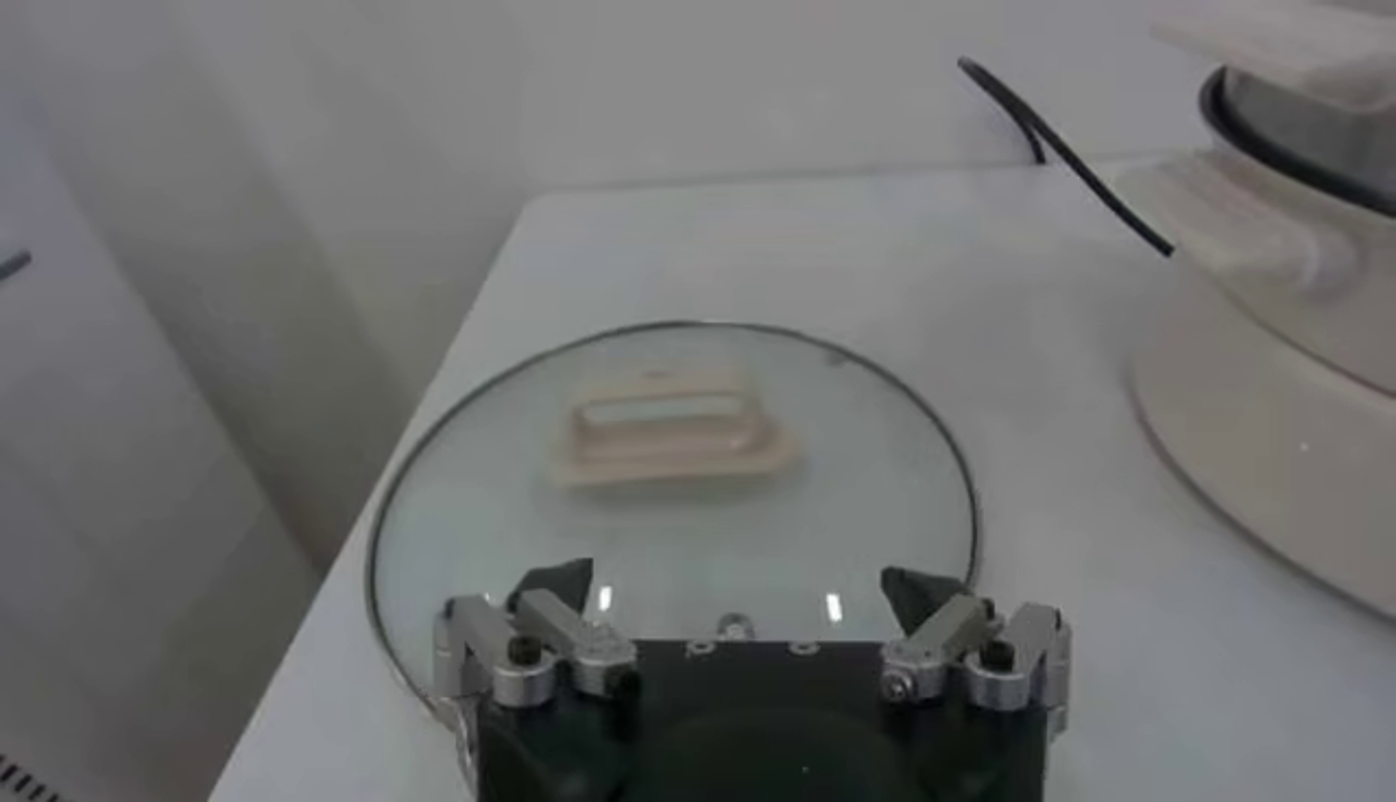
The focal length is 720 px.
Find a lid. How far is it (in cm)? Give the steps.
Pixel: (792, 484)
Edges: (375, 530), (961, 458)
Size in pixels = √((961 − 375)² + (530 − 458)²) = 590 px
True size ≈ 28.0 cm
Distance from the camera = focal length × true size ÷ size in pixels = 720 × 28.0 ÷ 590 = 34.2 cm
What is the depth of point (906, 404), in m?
0.380
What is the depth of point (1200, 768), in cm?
23.7
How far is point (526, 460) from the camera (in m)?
0.362
